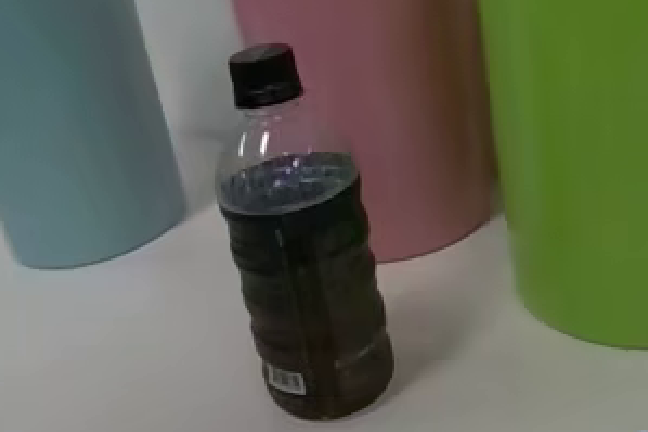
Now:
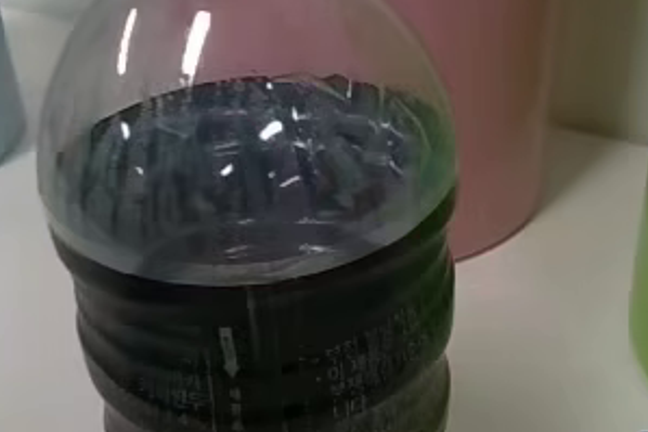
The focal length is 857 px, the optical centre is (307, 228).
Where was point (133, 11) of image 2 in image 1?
[244, 134]
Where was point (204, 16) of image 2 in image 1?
[266, 134]
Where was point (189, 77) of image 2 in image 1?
[262, 155]
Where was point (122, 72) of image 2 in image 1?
[241, 155]
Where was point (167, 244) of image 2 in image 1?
[258, 204]
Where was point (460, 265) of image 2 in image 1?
[432, 255]
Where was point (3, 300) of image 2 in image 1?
[184, 290]
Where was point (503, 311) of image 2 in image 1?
[451, 274]
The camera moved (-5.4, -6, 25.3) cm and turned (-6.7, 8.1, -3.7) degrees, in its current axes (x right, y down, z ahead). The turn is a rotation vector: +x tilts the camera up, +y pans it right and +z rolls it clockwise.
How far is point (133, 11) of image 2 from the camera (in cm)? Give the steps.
Match in image 1: (244, 134)
Lens distortion: small
With the camera's turn undone = (244, 134) rotated by (6.7, -8.1, 3.7) degrees = (127, 20)
Shift in y = 20 − 11 = 9 px, too small to triangulate
Depth ≈ 12.1 cm
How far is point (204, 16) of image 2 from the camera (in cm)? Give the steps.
Match in image 1: (266, 134)
Lens distortion: small
With the camera's turn undone = (266, 134) rotated by (6.7, -8.1, 3.7) degrees = (151, 22)
Shift in x = 151 − 204 = -53 px
Pixels from centre = 151 − 307 = -156 px
Depth = (focal length × move right − pixels from centre × move ahead) ÷ shift = (857 × (-5.4) − (-156) × 25.3) ÷ (-53) = (-4627.8 − (-3946.8)) ÷ (-53) = -681 ÷ (-53) = 12.8 cm
